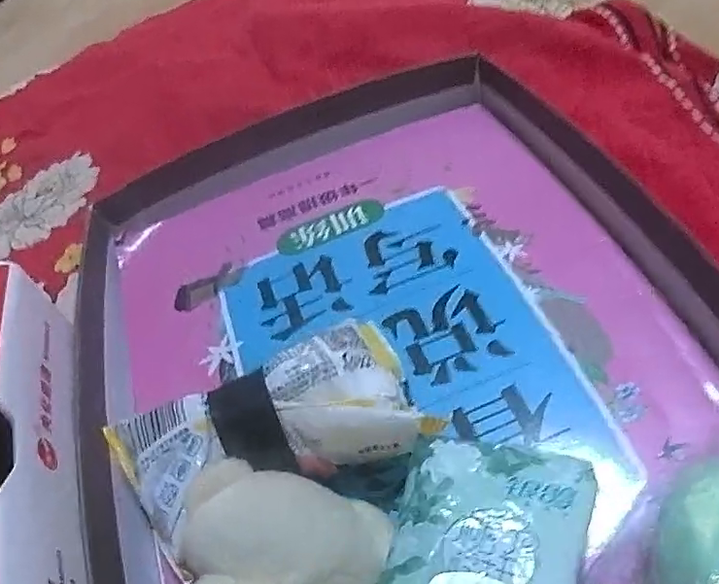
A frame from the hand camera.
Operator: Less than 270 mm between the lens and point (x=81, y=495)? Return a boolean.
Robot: true
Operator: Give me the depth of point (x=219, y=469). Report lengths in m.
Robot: 0.167
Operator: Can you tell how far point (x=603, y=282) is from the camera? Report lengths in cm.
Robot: 22.3
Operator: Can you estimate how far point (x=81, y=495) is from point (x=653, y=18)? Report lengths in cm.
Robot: 41.0
